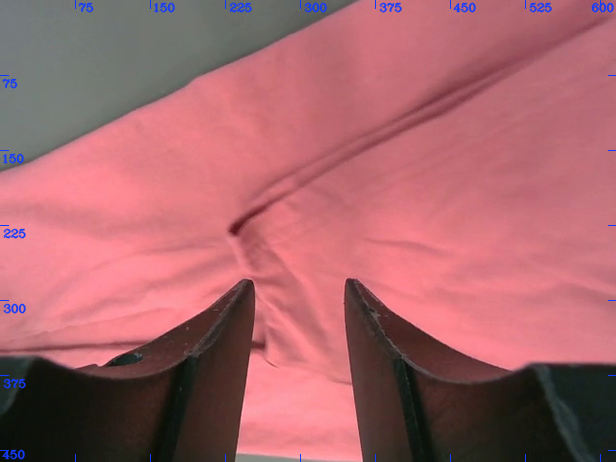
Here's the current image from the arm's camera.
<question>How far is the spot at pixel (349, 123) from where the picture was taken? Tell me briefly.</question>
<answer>I'd estimate 18.2cm.</answer>
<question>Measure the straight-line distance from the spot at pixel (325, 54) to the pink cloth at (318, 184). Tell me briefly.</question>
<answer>roughly 6.2cm</answer>
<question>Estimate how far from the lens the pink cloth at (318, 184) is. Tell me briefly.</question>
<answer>About 19.6cm.</answer>
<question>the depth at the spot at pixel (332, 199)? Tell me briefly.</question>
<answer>Somewhere near 19.7cm.</answer>
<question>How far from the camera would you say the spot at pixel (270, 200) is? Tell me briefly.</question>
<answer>That's 20.7cm.</answer>
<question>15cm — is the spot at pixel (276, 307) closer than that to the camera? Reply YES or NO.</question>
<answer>NO</answer>
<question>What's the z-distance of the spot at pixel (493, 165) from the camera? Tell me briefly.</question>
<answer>Its depth is about 17.0cm.</answer>
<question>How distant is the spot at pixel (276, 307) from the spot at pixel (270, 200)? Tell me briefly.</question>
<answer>Best guess: 6.4cm.</answer>
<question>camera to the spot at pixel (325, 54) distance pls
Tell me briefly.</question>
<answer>About 17.4cm from the camera.</answer>
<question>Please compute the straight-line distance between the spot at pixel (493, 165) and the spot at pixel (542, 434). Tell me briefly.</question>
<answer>15.9cm or so.</answer>
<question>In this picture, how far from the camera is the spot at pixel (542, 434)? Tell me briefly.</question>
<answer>About 3.3cm from the camera.</answer>
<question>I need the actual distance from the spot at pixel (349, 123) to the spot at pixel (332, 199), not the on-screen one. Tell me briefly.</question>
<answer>My estimate is 3.9cm.</answer>
